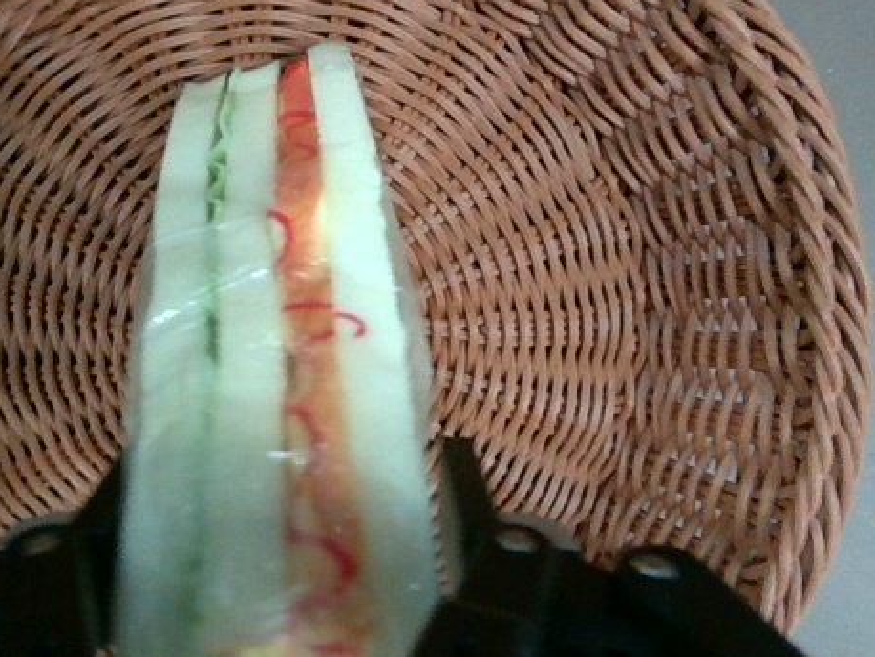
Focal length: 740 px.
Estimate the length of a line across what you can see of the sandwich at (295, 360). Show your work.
Real span ≈ 5.4 cm
Opposite edges: (130, 360), (426, 360)
Span in pixels = 426 − 130 = 296 px
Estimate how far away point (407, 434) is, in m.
0.124
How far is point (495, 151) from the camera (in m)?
0.214
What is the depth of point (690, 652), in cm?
9.0
